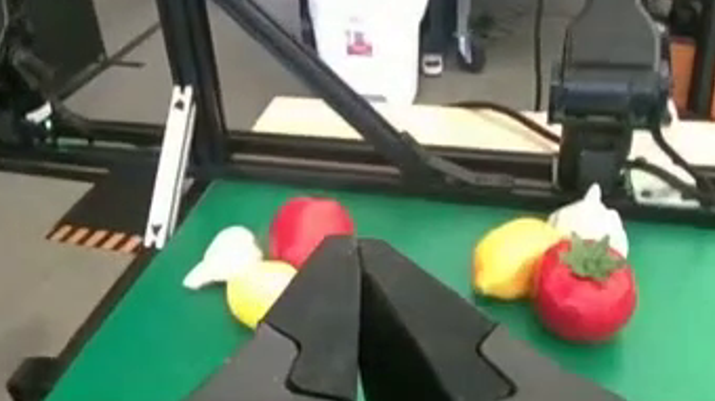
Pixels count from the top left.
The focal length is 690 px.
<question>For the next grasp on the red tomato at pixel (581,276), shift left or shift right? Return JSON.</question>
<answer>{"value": "right"}</answer>
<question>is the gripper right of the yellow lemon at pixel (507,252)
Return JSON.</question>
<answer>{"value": false}</answer>
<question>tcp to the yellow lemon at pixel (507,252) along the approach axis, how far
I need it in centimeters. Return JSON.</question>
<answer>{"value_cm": 34}</answer>
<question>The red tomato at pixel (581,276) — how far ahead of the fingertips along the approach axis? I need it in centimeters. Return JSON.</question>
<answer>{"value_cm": 30}</answer>
